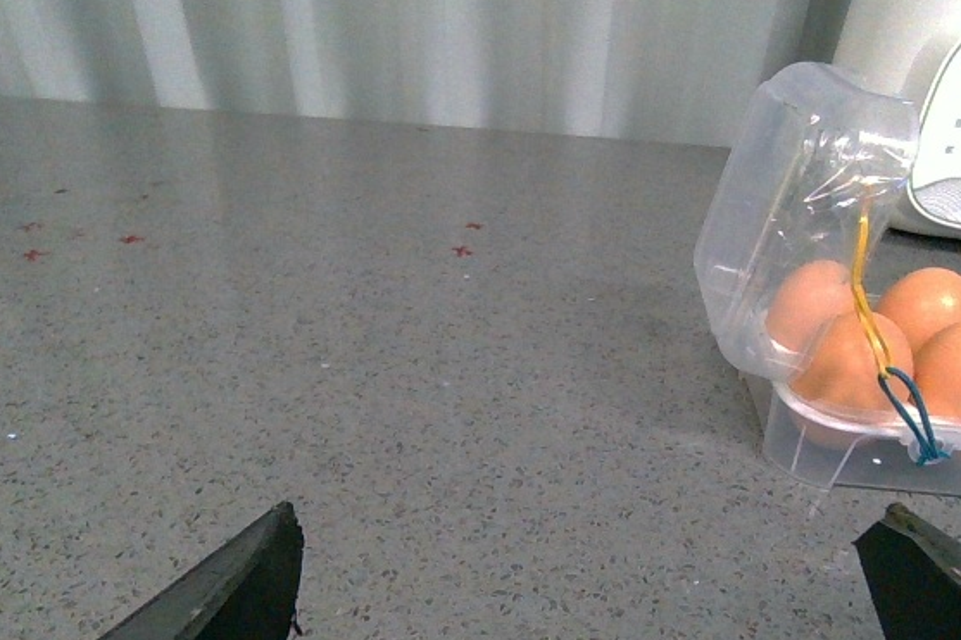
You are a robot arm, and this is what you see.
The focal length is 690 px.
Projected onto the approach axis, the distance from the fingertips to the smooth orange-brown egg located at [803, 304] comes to 0.133m.
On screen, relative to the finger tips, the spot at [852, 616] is lower.
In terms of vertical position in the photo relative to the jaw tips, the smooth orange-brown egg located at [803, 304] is further up.
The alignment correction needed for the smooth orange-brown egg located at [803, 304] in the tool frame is 0.085m right and 0.021m down.
